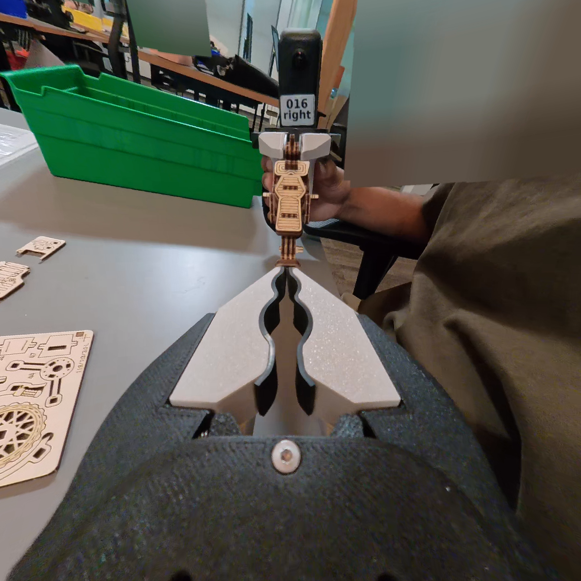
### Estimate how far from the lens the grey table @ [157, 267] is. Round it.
25cm

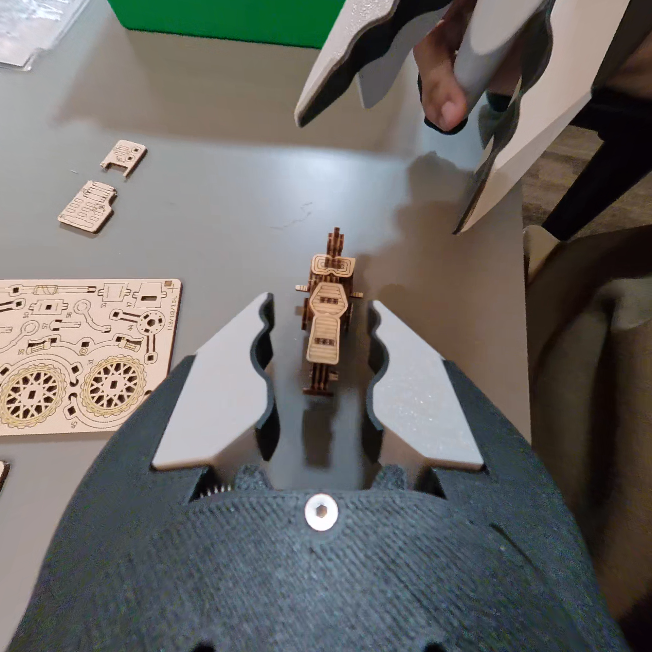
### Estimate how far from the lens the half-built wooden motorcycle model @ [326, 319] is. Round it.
13cm

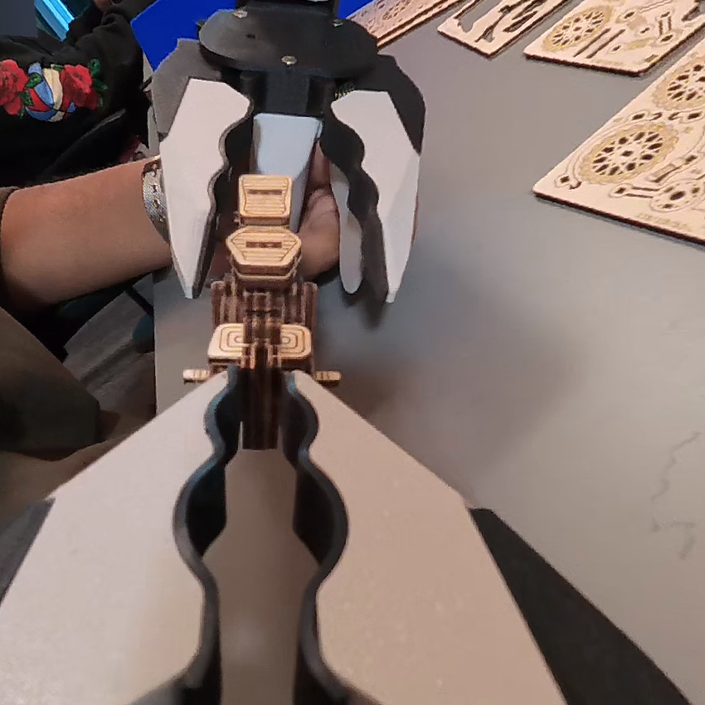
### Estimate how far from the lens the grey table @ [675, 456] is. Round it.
19cm

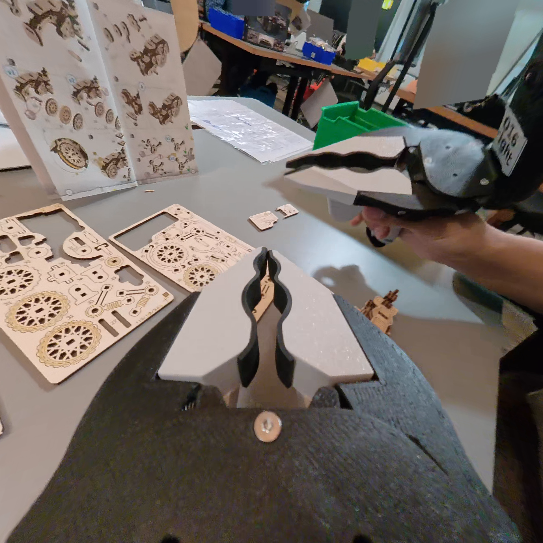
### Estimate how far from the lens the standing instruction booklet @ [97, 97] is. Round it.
22cm

